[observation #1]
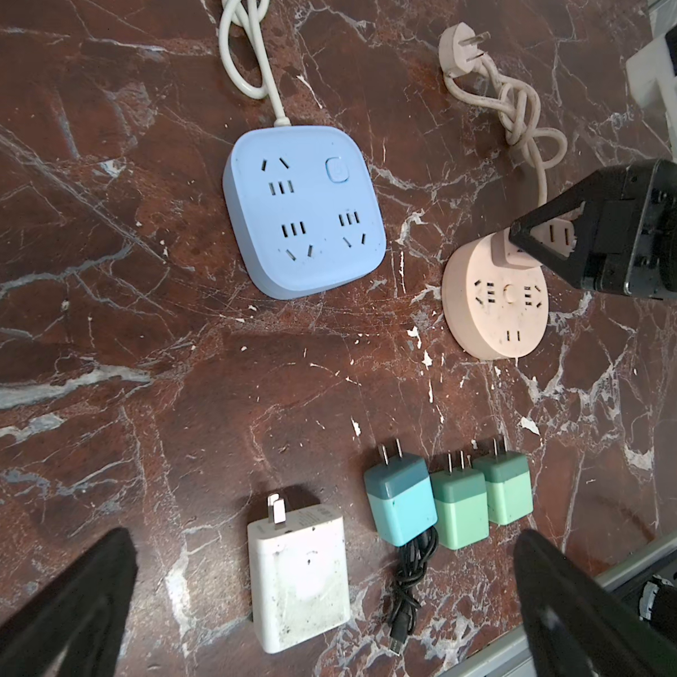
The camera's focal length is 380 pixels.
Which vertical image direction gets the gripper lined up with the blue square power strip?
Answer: Up.
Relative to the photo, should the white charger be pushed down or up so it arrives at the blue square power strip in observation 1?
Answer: Up.
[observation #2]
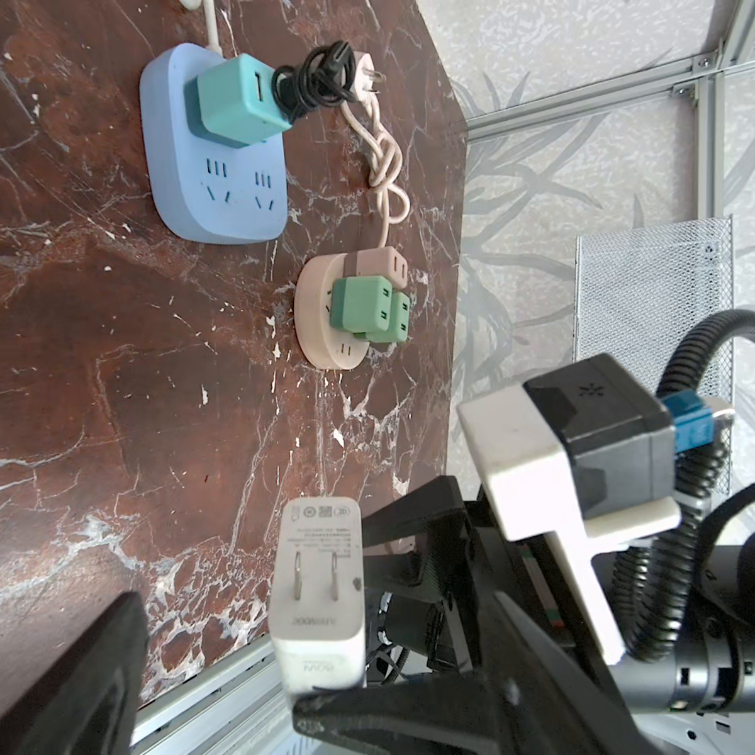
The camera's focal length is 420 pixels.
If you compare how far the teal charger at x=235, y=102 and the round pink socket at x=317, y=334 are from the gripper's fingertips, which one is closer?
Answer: The teal charger.
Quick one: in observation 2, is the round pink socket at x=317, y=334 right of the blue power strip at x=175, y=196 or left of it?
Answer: Right.
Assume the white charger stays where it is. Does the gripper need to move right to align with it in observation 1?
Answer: No.
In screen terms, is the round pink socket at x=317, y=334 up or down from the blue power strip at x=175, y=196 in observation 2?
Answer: Down.
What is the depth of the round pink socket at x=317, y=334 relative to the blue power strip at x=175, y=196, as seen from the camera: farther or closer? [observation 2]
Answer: Farther.
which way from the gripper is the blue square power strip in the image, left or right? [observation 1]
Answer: Left.
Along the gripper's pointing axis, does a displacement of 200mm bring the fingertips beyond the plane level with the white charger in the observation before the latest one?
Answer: Yes.
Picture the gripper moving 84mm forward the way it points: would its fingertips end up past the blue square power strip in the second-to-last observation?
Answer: No.
